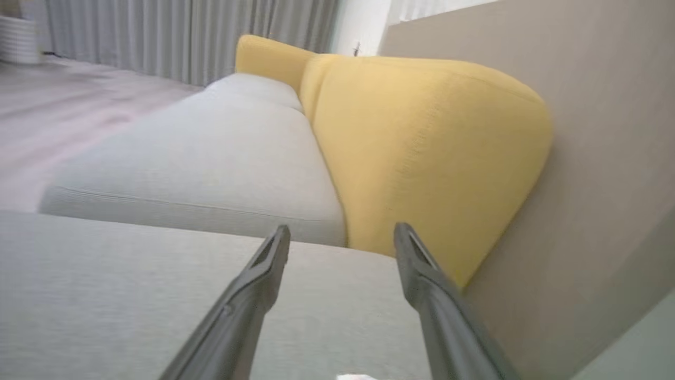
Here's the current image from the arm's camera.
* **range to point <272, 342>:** 0.23 m.
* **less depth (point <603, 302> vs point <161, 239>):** Point <161, 239>.
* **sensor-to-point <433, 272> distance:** 0.08 m.
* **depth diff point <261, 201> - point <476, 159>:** 0.07 m.
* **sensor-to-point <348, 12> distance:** 2.46 m.
